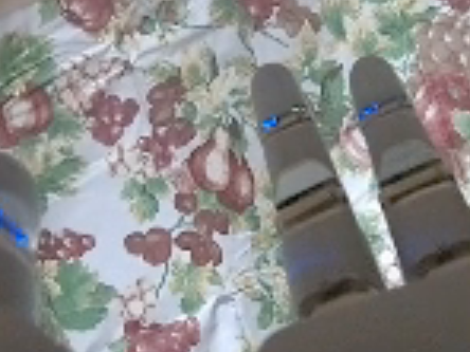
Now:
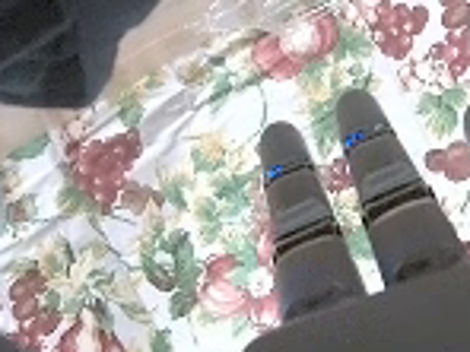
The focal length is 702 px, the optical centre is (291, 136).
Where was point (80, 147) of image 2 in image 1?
out of view
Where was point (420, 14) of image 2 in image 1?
out of view
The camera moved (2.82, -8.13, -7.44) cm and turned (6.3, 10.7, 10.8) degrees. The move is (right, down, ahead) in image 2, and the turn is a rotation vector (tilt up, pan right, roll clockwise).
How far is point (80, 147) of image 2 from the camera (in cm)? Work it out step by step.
Match in image 1: out of view, so can't triangulate
Estimated depth ~ 78.5 cm
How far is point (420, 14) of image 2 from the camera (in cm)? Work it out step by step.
Match in image 1: out of view, so can't triangulate
Estimated depth ~ 75.9 cm
